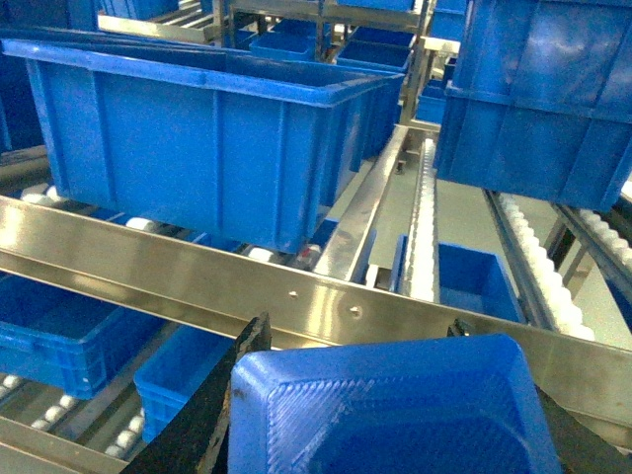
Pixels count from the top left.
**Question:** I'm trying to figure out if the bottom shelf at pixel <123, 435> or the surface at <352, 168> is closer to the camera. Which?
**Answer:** the surface at <352, 168>

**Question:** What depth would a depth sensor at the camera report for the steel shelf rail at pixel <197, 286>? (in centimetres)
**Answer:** 39.6 cm

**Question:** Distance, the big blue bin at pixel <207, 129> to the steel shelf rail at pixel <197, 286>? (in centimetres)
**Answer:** 15.4 cm

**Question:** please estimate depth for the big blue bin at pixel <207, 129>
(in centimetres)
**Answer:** 38.5 cm

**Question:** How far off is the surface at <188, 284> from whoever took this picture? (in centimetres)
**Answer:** 39.7 cm

